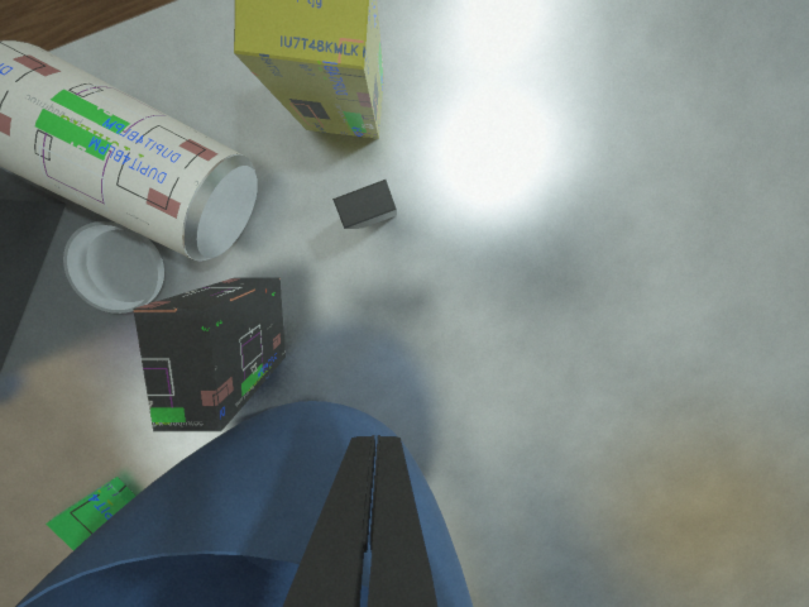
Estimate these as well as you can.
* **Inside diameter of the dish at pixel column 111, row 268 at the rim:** 5.5 centimeters
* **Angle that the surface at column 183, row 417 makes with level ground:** 0 degrees
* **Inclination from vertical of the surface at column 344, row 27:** 90 degrees
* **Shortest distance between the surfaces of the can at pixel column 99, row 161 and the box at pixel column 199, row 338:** 1.5 centimeters
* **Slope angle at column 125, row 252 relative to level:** 0 degrees
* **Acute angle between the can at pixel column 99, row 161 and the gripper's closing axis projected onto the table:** 28 degrees
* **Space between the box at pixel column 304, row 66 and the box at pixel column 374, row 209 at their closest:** 3.5 centimeters
